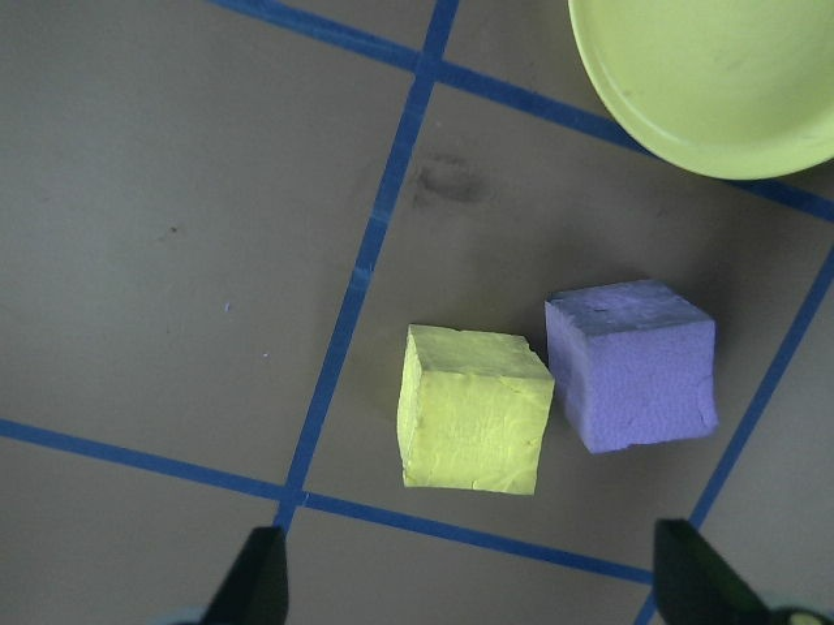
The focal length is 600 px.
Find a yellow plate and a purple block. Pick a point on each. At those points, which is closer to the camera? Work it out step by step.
Yellow plate: pixel (719, 83), depth ≈ 28.6 cm
Purple block: pixel (630, 345), depth ≈ 25.8 cm
Depths: 25.8 < 28.6
Answer: purple block
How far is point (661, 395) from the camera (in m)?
0.27
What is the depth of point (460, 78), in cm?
28.0
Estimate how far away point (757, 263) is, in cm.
31.9
